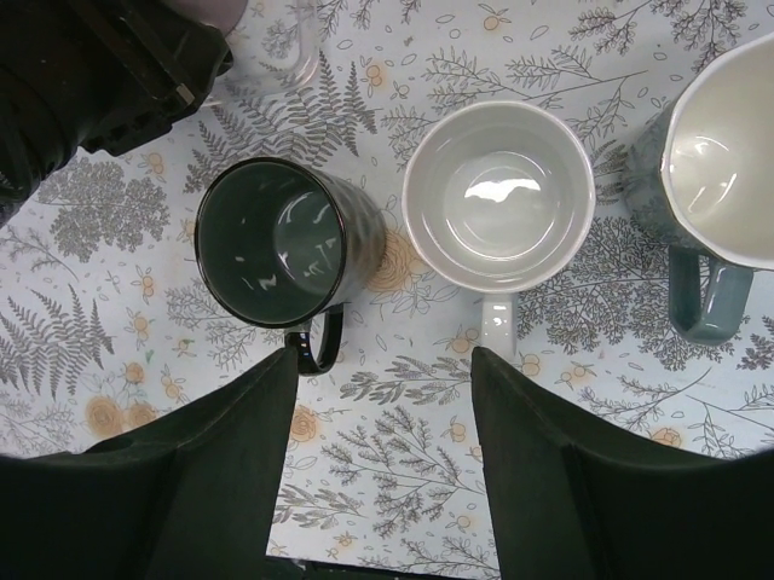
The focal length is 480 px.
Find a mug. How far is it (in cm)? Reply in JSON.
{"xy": [288, 238], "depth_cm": 33.2}
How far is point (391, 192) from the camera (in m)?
0.319
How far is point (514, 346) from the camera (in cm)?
23.6
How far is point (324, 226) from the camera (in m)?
0.324
